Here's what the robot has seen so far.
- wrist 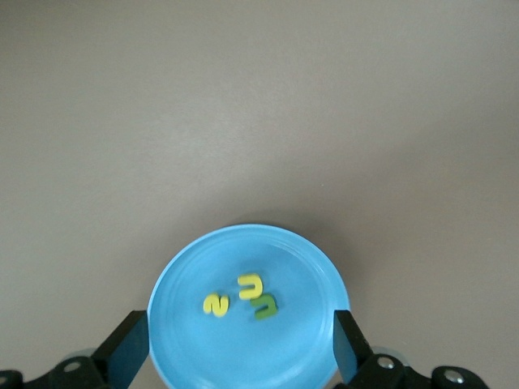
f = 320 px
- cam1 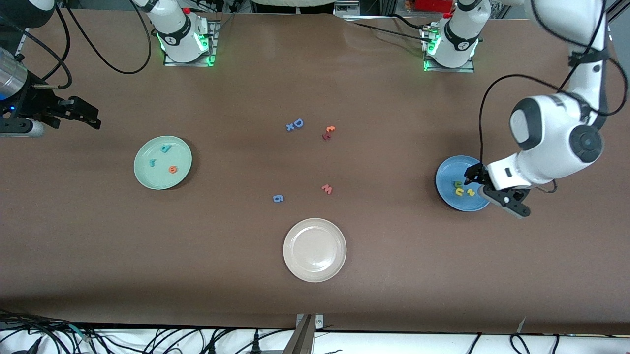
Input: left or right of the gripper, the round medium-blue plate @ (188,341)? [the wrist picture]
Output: Left.
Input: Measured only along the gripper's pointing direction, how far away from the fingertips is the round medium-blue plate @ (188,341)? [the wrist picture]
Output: Around 14.2 centimeters to go.
